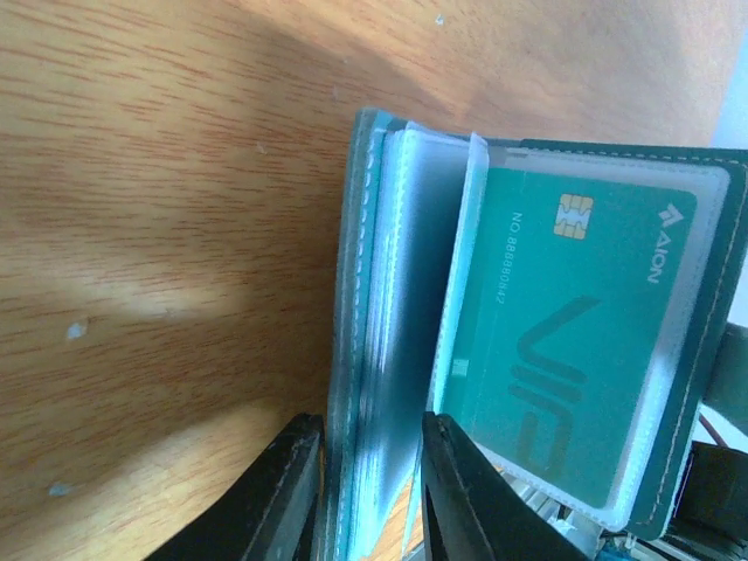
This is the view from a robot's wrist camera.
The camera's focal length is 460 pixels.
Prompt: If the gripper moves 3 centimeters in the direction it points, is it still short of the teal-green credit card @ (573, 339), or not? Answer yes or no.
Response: No

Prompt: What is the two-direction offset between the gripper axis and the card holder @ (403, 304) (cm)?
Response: Right: 0.6 centimeters, up: 2.5 centimeters

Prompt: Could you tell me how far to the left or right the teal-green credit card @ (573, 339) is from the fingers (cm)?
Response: Right: 4.4 centimeters

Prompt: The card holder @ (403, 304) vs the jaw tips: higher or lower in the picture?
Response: Higher

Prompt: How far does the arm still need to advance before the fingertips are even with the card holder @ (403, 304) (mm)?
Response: 13 millimeters

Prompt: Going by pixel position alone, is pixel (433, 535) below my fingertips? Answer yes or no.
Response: Yes

